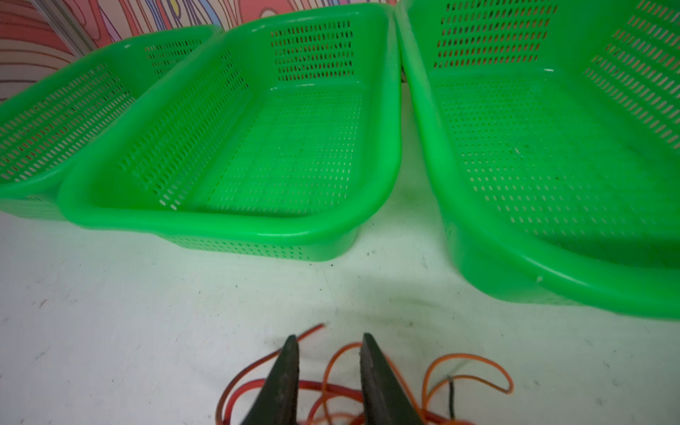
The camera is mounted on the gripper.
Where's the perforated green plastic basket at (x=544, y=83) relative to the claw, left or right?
right
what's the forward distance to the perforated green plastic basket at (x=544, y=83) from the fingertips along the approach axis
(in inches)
11.1 in
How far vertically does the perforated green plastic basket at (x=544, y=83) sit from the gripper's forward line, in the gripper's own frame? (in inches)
3.4 in up
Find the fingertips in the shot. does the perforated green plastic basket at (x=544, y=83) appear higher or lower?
higher
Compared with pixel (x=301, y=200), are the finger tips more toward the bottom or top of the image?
bottom
